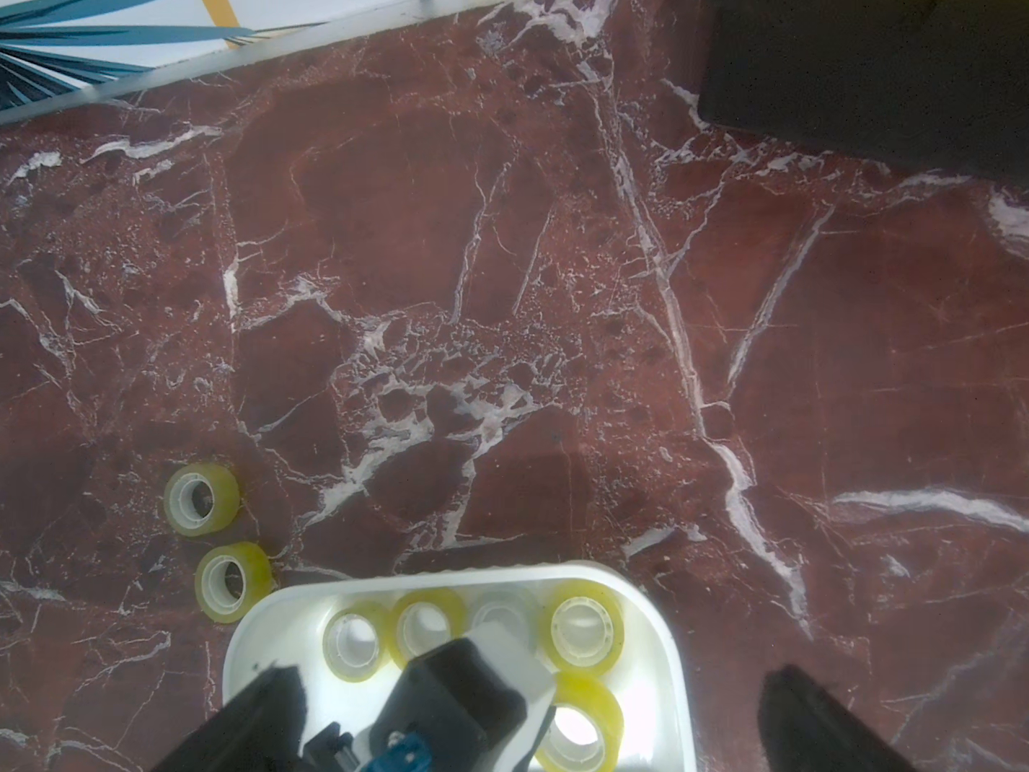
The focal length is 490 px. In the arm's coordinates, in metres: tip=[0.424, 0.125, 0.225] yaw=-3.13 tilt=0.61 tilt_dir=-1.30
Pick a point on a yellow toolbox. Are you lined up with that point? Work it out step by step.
Yellow toolbox: at (898, 79)
Going straight down, the gripper lands at: (582, 564)
Error right in the picture ≈ 0.144 m
Error up in the picture ≈ 0.204 m
Picture right, in the arm's axes = (cos(yaw), sin(yaw)) = (cos(-3.13), sin(-3.13)) = (-1.000, -0.012)
Picture up, in the arm's axes = (-sin(yaw), cos(yaw)) = (0.012, -1.000)
Move = error right × picture right + error up × picture up = 0.144 × (-1.000, -0.012) + 0.204 × (0.012, -1.000) = (-0.142, -0.206) m
Goal = tip + move = (0.424, 0.125) + (-0.142, -0.206) = (0.282, -0.081) m
Distance to move = √((-0.142)² + (-0.206)²) = 0.250 m
Lined up (within 0.02 m)? 0.250 ≥ 0.02, so no
